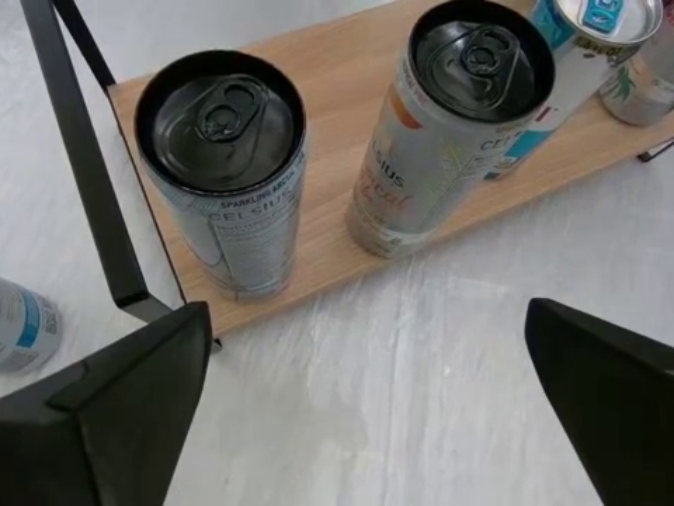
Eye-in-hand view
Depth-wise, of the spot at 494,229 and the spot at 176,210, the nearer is the spot at 176,210.
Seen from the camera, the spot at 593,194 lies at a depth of 39.0 cm.
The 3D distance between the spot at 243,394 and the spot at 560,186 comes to 27.0 cm.
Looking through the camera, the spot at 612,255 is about 37.3 cm away.
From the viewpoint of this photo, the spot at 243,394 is 30.7 cm away.
